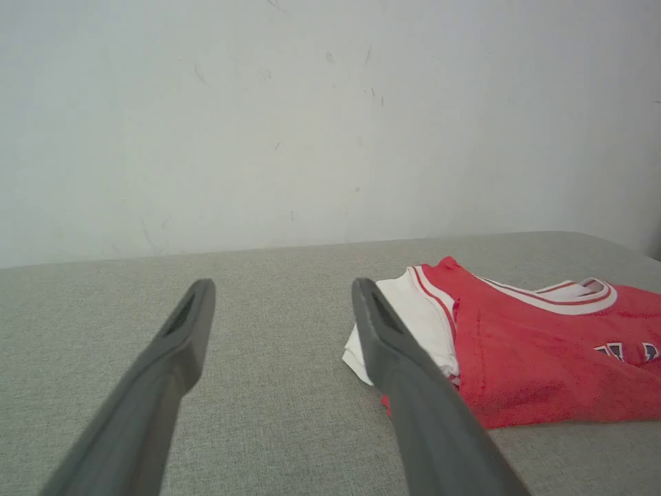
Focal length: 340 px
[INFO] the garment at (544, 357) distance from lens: 26.4 centimeters
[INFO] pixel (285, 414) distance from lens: 23.3 centimeters
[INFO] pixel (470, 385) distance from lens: 23.4 centimeters
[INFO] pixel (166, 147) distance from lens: 52.2 centimeters
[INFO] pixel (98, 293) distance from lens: 34.7 centimeters
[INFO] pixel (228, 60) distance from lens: 49.2 centimeters
